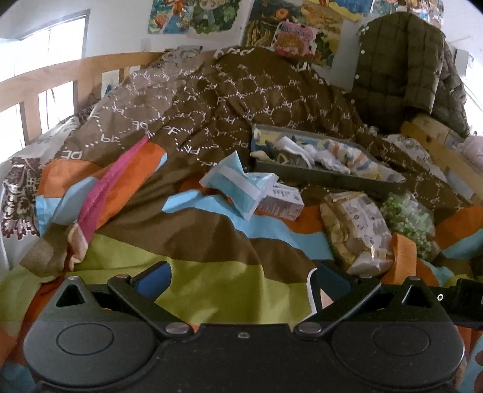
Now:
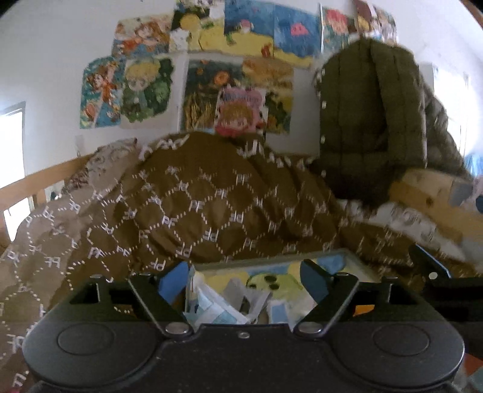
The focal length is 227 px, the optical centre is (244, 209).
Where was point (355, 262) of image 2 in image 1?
[366, 154]
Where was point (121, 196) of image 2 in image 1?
[202, 77]
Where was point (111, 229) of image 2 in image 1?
[196, 93]
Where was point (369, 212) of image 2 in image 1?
[382, 135]
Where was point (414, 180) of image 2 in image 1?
[422, 124]
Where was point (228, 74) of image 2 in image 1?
[288, 11]
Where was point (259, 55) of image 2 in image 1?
[316, 2]
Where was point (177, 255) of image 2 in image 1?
[243, 117]
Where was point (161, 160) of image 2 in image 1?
[232, 60]
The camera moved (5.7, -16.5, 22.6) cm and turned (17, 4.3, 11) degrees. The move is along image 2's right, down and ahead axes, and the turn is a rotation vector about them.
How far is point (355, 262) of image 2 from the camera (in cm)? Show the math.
Match in image 1: (366, 154)
Lens distortion: too large to triangulate
Estimated depth: about 45.4 cm
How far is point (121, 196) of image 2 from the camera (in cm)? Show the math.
Match in image 1: (202, 77)
Lens distortion: too large to triangulate
Estimated depth: about 50.9 cm
